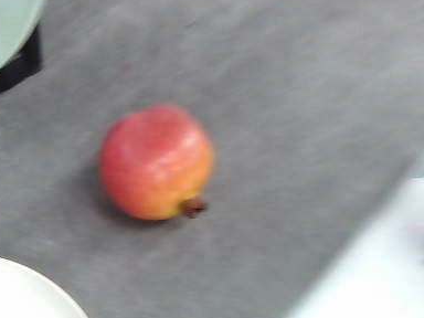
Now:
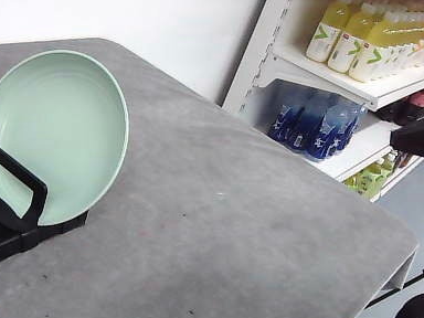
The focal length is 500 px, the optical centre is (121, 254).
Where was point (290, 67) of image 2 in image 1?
out of view
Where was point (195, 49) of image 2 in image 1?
out of view
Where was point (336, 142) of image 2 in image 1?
out of view
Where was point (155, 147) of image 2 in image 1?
out of view
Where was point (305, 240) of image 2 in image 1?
[374, 30]
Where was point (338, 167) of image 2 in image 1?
out of view
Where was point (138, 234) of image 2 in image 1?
[119, 69]
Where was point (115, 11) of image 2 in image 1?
out of view
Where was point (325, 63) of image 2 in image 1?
out of view
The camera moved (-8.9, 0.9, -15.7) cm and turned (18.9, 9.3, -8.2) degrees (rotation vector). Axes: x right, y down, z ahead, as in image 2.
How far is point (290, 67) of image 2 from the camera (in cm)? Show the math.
Same point in image 1: out of view, so can't triangulate
Depth ≈ 154.1 cm
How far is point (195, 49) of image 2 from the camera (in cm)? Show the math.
Same point in image 1: out of view, so can't triangulate
Depth ≈ 144.2 cm
